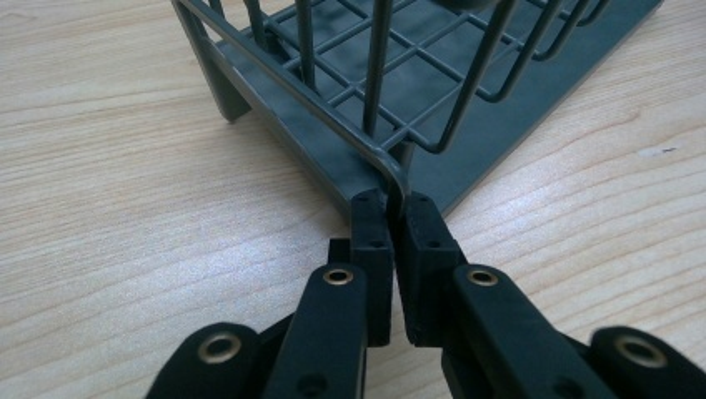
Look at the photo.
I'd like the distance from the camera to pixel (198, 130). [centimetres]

15.1 centimetres

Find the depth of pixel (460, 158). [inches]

5.3 inches

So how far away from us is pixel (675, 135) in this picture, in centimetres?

16.2 centimetres

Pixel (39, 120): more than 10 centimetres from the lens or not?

Yes

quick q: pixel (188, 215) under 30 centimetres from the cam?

Yes

